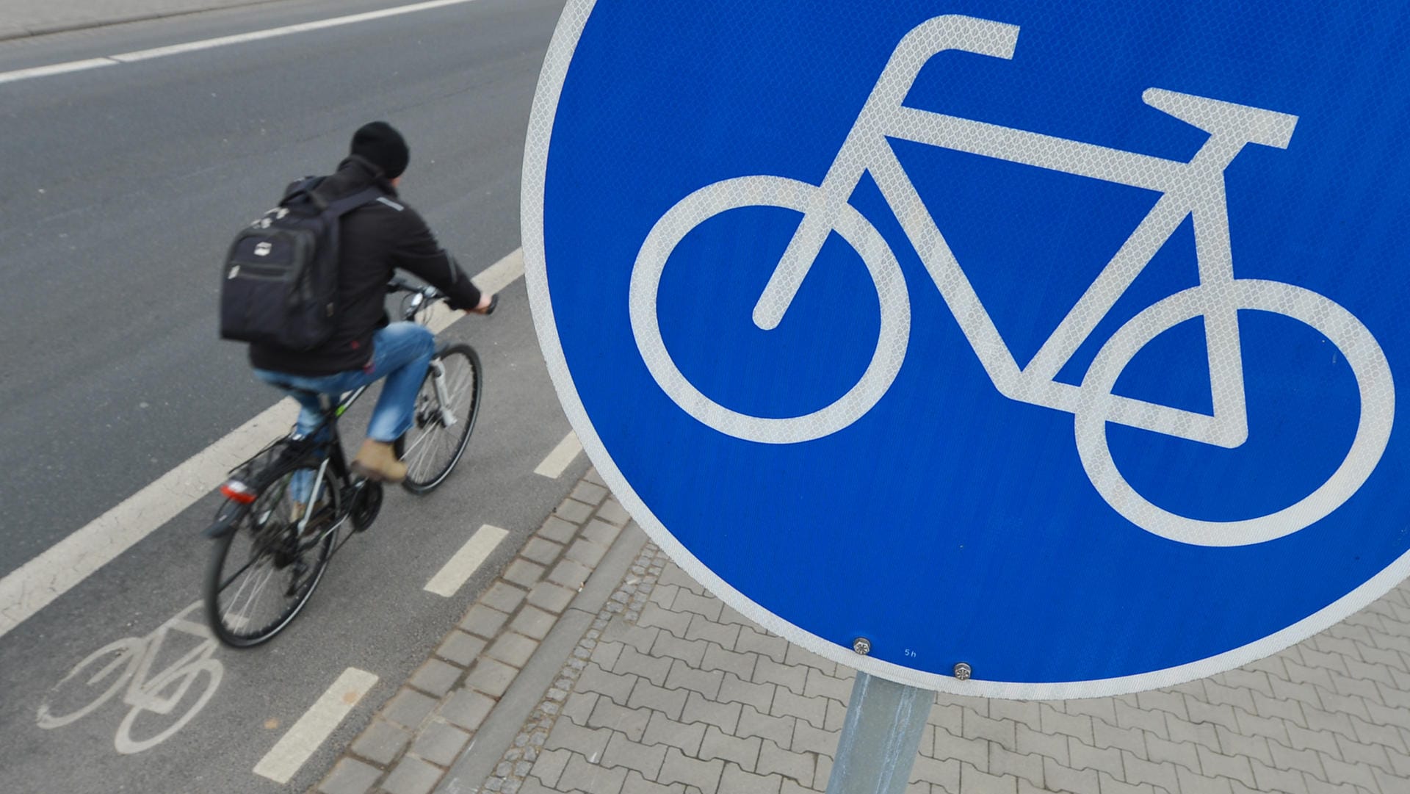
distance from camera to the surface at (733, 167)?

1.9 metres

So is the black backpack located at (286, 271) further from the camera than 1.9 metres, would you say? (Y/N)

Y

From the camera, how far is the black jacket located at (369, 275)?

4.2 metres

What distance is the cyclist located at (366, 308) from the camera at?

4.2 metres

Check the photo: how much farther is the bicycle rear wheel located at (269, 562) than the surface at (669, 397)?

2.5 metres

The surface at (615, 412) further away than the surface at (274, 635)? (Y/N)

N

